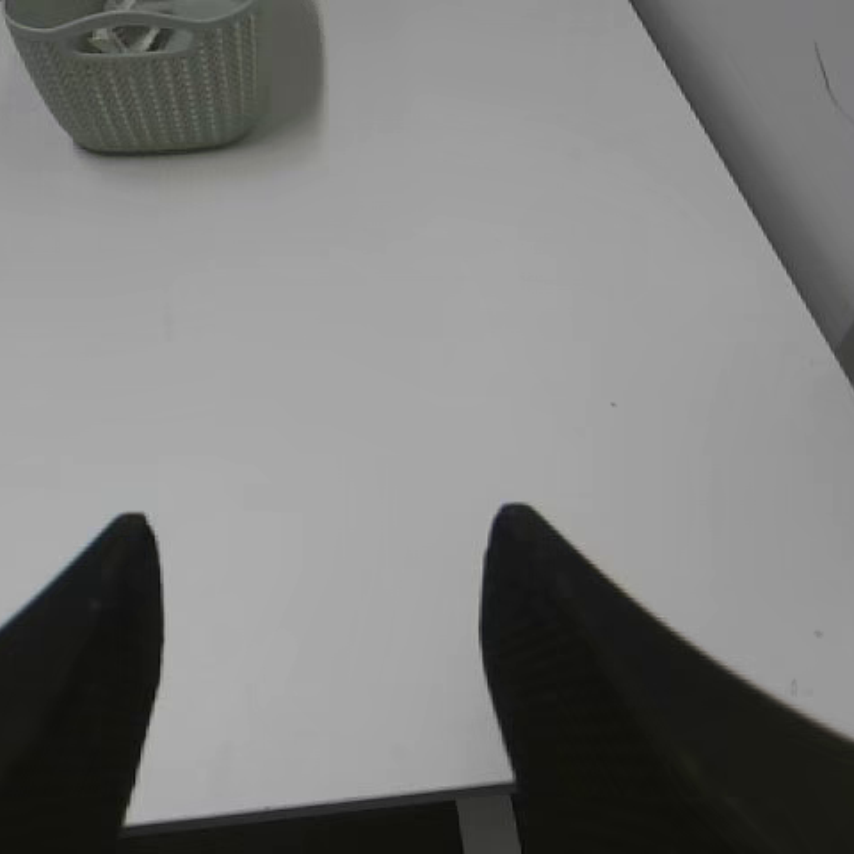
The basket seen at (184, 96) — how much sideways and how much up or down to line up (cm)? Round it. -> 7 centimetres to the left, then 2 centimetres up
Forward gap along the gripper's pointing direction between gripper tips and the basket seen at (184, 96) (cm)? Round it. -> 42 centimetres
